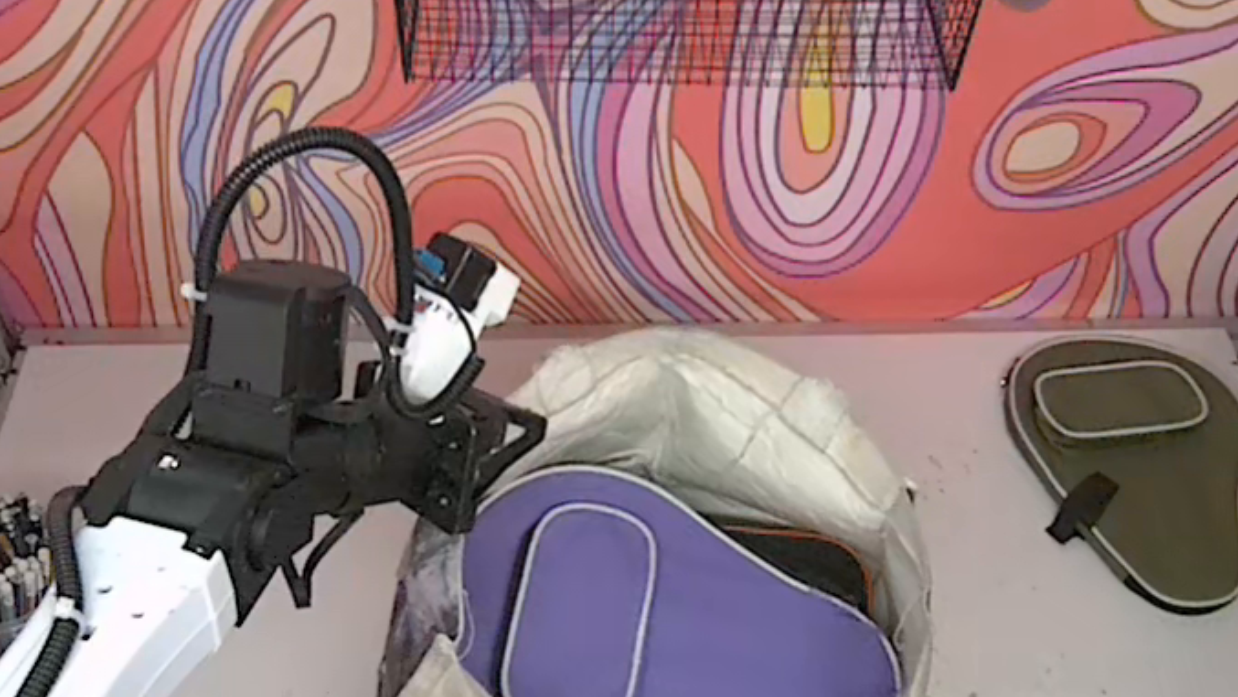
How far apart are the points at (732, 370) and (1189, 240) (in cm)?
60.1
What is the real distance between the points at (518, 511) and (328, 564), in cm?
15.2
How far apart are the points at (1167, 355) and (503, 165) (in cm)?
61.1
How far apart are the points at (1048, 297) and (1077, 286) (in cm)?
2.7
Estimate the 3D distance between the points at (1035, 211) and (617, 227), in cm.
36.2
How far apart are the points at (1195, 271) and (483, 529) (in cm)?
77.1
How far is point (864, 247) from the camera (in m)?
1.200
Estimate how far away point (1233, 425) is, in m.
1.128
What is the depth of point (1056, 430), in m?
1.123
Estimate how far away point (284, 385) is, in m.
0.608
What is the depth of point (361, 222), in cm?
117.2
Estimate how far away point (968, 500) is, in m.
1.110
